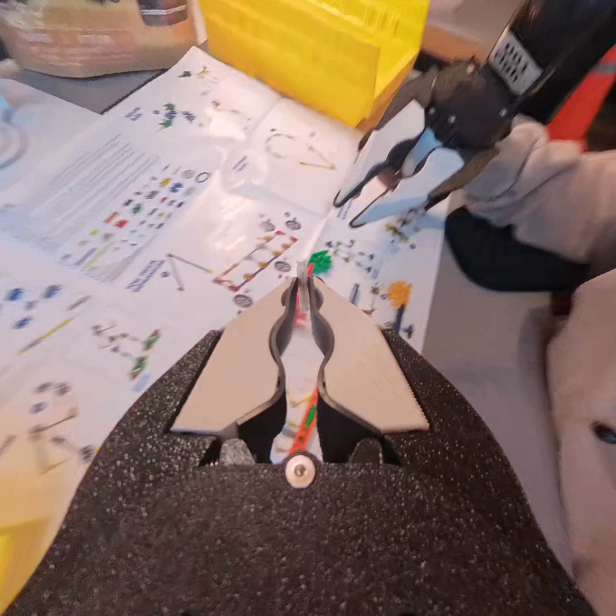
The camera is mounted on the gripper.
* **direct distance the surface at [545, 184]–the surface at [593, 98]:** 108.0cm
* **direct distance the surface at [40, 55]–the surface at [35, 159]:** 16.6cm
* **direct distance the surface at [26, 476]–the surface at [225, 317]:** 16.2cm
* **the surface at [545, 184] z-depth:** 27.2cm
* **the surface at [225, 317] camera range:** 23.8cm
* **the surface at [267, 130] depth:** 35.3cm
